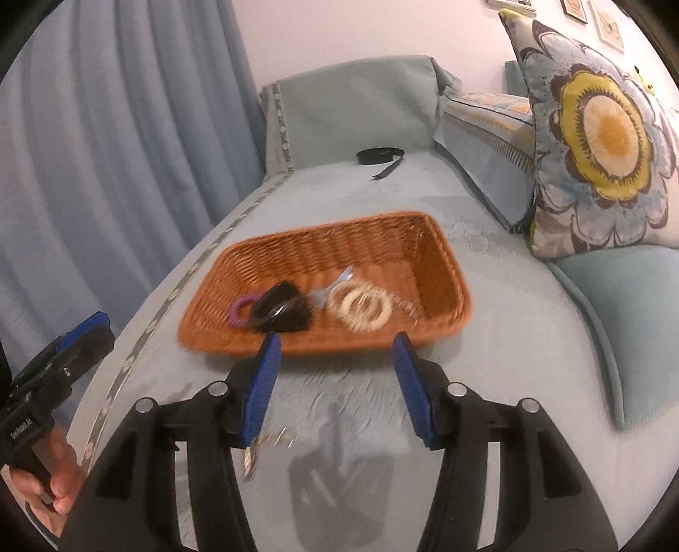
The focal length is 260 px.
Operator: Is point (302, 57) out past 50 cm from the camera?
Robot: Yes
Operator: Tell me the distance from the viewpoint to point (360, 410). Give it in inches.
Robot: 8.1 in
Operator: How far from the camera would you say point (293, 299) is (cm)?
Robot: 26.1 cm
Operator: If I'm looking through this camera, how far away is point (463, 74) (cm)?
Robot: 86.0 cm
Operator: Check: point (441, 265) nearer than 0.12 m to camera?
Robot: No
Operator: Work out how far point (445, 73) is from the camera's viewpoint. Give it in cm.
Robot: 82.3 cm
